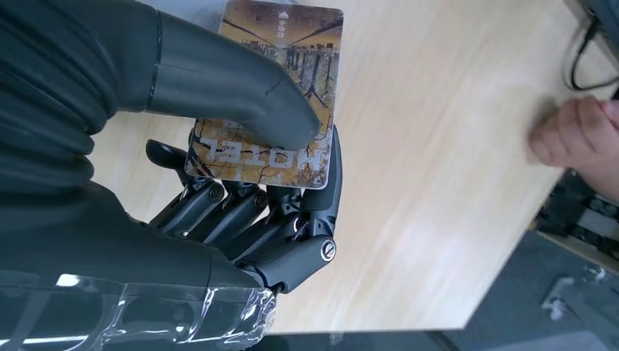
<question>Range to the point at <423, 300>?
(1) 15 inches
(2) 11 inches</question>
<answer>1</answer>
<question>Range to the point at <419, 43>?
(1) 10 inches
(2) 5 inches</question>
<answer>1</answer>
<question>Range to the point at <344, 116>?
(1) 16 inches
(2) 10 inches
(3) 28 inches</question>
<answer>2</answer>
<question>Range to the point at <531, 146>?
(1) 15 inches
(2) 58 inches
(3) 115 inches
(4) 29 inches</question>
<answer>1</answer>
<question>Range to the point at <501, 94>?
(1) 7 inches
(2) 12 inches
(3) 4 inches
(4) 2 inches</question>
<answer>2</answer>
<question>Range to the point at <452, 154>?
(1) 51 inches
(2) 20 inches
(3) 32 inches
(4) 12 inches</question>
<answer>4</answer>
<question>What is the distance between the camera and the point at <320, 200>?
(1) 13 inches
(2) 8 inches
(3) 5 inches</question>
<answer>3</answer>
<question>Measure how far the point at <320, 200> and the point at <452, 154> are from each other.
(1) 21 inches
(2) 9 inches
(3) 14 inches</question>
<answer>2</answer>
